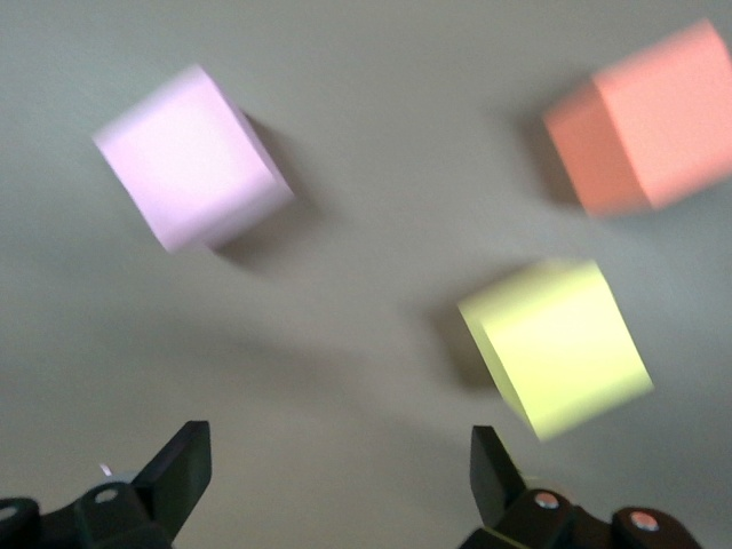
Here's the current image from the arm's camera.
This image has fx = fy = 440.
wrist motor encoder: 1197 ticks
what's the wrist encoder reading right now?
1197 ticks
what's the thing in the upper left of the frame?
It's a pale pink-purple block.
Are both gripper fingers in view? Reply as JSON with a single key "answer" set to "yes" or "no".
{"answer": "yes"}
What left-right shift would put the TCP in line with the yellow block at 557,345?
100 mm right
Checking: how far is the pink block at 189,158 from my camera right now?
207 mm
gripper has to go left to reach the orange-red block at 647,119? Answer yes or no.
no
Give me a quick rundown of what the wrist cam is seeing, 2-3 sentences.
Three plain blocks, one pale pink-purple, one coral and one yellow, are spread over a grey surface. The picture is a bit blurry, and two black gripper fingers reach in from the bottom edge. Nothing is held between the fingers.
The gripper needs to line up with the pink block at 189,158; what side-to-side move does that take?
74 mm left
